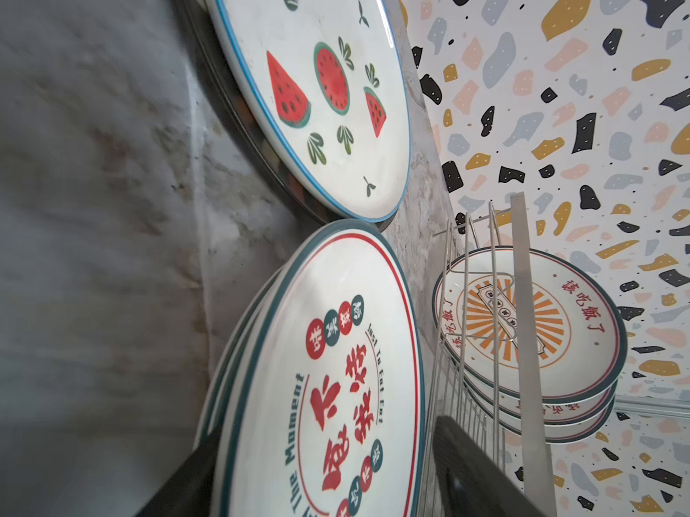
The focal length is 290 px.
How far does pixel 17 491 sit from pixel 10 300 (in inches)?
1.92

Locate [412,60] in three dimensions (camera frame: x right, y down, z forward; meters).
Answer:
(0.097, -0.266, 0.436)

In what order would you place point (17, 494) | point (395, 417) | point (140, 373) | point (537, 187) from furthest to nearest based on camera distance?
point (537, 187), point (395, 417), point (140, 373), point (17, 494)

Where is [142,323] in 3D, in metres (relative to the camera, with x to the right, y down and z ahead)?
(-0.075, 0.023, 0.103)

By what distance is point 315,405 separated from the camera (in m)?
0.140

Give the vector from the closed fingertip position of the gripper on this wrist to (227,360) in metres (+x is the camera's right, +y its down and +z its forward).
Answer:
(-0.038, -0.021, 0.009)

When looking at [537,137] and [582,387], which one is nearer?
[582,387]

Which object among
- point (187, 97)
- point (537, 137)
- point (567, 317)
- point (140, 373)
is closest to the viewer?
point (140, 373)

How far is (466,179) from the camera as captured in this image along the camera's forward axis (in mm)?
564

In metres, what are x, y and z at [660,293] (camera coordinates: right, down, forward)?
(0.600, 0.063, 0.572)

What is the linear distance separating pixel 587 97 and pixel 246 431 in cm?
57.7

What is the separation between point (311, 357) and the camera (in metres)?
0.137

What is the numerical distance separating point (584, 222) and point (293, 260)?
618 millimetres

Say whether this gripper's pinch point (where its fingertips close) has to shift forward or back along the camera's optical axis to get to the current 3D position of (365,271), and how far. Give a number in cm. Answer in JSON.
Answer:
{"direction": "forward", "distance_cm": 9.0}

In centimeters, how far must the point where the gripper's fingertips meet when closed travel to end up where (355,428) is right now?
9.4

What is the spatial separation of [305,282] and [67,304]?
0.082 meters

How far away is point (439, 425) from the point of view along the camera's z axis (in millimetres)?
89

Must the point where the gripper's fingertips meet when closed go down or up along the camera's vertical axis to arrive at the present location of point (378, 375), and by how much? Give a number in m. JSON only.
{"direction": "down", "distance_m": 0.024}

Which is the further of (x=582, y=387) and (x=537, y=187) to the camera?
(x=537, y=187)

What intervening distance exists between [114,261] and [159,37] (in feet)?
0.296

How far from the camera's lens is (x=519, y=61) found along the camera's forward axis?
1.435ft

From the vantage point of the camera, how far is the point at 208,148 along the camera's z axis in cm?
13.5

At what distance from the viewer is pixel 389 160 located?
0.257 meters

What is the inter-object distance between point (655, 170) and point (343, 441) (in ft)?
1.965

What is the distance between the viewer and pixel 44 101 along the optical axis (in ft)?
0.292

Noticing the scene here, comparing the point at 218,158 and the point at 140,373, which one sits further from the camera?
the point at 218,158

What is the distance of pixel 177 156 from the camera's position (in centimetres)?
12.2
